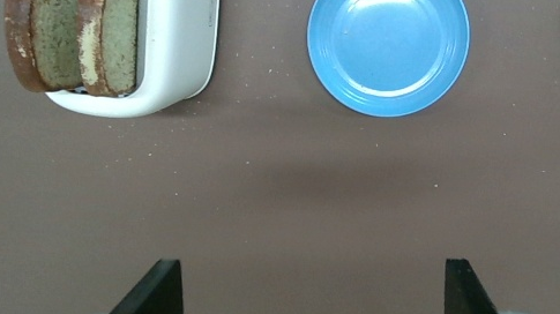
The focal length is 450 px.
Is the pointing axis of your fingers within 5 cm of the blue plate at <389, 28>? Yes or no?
No.
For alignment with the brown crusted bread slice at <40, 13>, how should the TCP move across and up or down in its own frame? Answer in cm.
Left: 22.5 cm; up: 11.3 cm.
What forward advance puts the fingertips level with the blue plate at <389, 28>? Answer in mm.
410 mm.
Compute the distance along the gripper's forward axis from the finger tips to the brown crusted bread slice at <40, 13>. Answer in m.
0.190 m.
